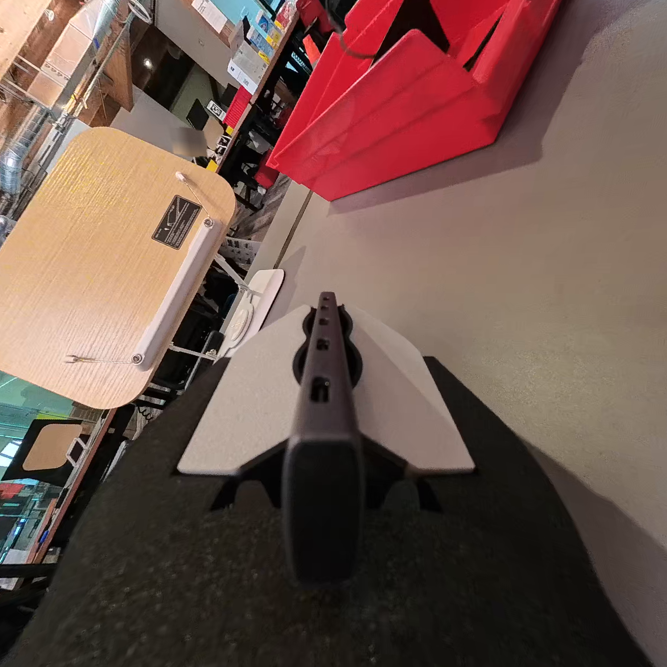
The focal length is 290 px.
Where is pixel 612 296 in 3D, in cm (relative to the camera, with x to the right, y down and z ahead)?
(12.7, -1.7, 13.4)

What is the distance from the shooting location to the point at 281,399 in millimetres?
80

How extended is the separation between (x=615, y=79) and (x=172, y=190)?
1.468 feet

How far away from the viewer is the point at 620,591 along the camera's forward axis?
0.10 m

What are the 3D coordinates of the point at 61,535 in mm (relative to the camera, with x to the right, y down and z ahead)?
(-1861, 1388, 1999)

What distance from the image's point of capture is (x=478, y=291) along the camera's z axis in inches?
7.40

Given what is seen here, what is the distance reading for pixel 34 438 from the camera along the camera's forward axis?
2.00 m

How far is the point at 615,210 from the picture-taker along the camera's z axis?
14.6 cm

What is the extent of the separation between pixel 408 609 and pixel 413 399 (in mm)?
45

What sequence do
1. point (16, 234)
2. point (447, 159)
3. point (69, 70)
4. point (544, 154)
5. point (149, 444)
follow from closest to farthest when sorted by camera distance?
point (149, 444) < point (544, 154) < point (447, 159) < point (16, 234) < point (69, 70)

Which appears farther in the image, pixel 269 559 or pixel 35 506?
pixel 35 506

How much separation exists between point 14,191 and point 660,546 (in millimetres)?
6297

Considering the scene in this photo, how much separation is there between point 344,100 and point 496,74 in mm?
110

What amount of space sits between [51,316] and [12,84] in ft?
18.45

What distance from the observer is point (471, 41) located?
0.31 metres

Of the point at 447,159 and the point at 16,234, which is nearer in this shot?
the point at 447,159

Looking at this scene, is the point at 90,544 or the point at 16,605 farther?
the point at 16,605

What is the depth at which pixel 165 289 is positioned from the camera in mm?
379

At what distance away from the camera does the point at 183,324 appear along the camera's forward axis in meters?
1.66

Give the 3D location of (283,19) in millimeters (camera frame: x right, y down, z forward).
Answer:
(-404, -2520, 2326)

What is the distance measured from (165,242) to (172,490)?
16.03 inches

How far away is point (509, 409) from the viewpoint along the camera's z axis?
14.8cm

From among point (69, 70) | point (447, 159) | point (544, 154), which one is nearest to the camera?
point (544, 154)
